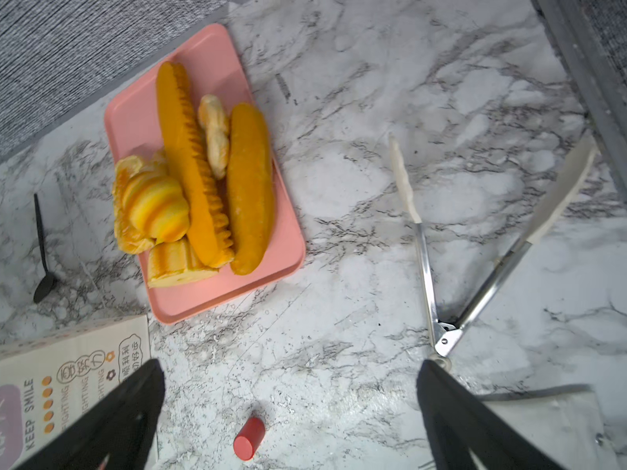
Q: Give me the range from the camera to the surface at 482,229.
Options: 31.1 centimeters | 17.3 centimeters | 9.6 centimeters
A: 31.1 centimeters
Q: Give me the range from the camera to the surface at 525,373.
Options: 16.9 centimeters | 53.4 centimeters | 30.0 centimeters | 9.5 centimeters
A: 30.0 centimeters
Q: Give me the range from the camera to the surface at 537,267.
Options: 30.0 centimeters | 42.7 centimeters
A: 30.0 centimeters
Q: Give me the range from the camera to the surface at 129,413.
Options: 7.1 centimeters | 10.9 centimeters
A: 7.1 centimeters
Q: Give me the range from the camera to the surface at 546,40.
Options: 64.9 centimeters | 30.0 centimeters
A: 30.0 centimeters
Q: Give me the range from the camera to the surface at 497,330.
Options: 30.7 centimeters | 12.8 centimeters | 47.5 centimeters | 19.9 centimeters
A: 30.7 centimeters
